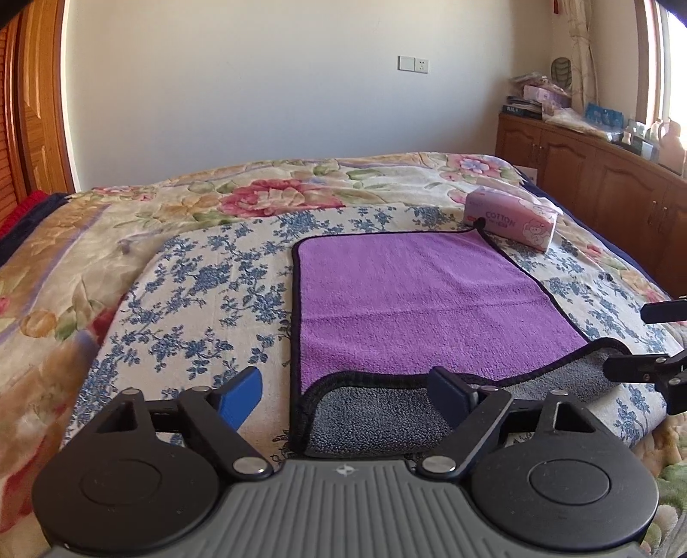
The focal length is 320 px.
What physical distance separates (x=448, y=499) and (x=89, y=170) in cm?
206.9

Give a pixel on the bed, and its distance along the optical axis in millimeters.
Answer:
[193,279], 357 millimeters

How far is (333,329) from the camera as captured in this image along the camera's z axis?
279 mm

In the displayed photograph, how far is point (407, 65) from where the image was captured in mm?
1347

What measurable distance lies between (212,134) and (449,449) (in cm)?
173.3

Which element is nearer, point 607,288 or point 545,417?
point 545,417

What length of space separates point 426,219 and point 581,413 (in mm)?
485

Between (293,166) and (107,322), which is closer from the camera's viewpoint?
(107,322)

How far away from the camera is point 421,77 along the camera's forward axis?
1.393 metres

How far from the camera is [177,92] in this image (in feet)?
3.939

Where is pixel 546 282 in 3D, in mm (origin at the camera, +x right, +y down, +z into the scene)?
(256, -19, 351)

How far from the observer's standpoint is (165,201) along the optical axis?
666 millimetres

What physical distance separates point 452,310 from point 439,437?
0.156m

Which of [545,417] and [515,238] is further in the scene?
[515,238]

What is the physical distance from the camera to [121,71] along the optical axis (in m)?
1.019

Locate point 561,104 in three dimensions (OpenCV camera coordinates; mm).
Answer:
(1191, -1071, 1221)

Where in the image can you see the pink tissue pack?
(510, 219)

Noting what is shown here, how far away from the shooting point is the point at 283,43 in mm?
1183

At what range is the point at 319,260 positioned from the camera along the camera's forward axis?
15.21 inches
